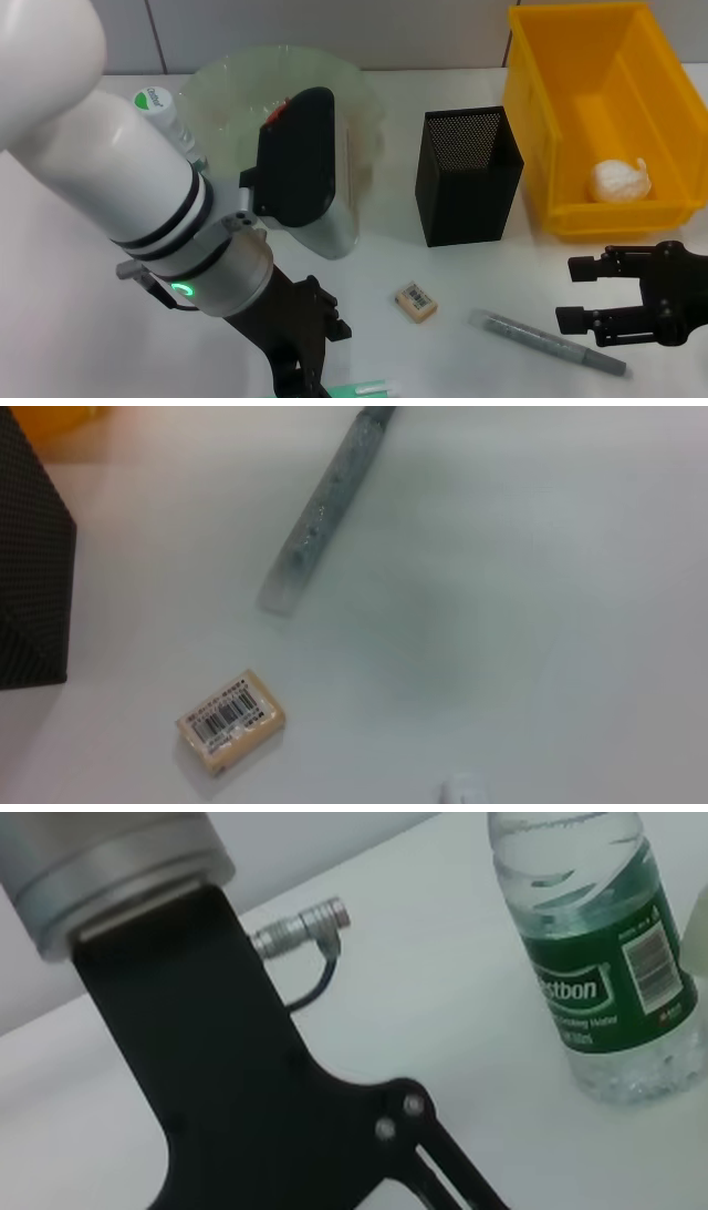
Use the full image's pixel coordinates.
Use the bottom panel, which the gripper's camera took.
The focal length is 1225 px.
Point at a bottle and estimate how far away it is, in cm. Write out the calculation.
Location: (586, 903)
Edges: (506, 906), (653, 855)
Apparent size = √((653 - 506)² + (906 - 855)²) = 156 px
True size ≈ 5.9 cm
Distance = focal length · true size / apparent size = 1225 · 5.9 / 156 = 46.3 cm
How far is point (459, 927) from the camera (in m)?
0.728
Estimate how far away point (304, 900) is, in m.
0.870
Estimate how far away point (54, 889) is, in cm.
27.7
